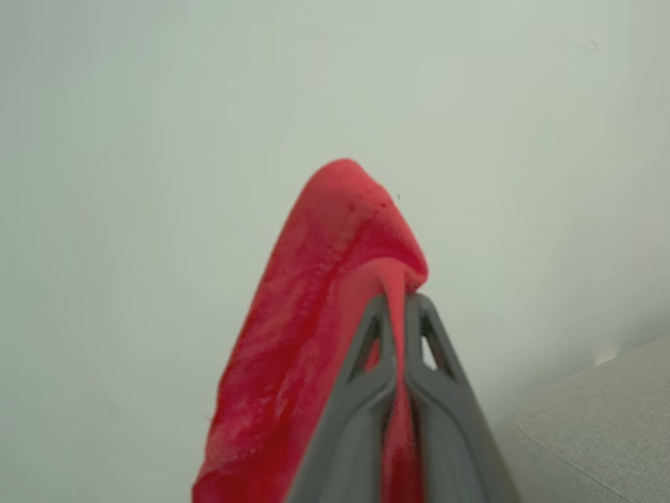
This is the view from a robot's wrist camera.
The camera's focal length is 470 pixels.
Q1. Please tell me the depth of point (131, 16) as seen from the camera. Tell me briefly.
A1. From the viewpoint of this photo, point (131, 16) is 0.523 m away.

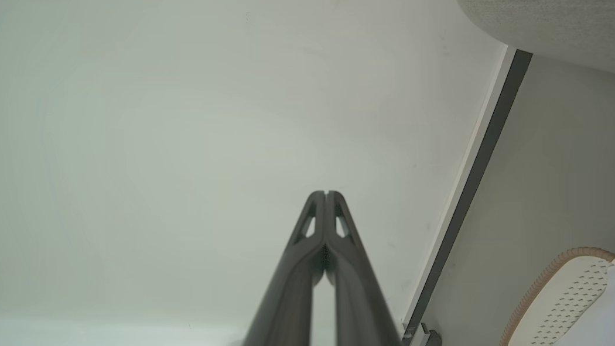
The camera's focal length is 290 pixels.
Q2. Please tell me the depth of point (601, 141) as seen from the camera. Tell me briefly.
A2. From the viewpoint of this photo, point (601, 141) is 0.431 m away.

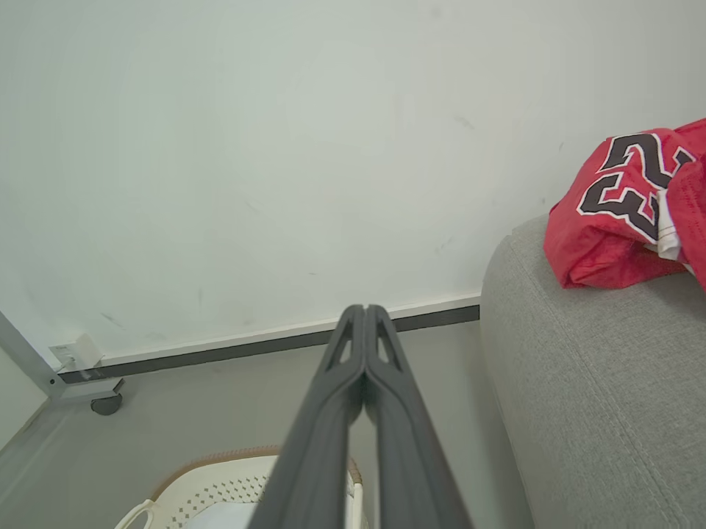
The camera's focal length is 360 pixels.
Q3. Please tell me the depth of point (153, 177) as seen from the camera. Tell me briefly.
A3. From the viewpoint of this photo, point (153, 177) is 0.721 m away.

